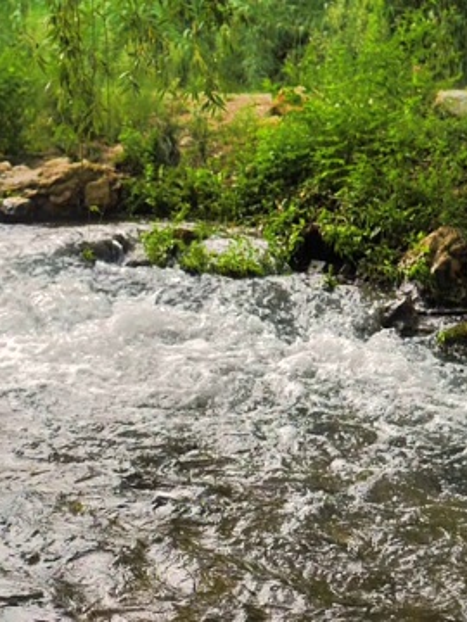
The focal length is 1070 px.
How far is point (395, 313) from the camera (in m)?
5.812
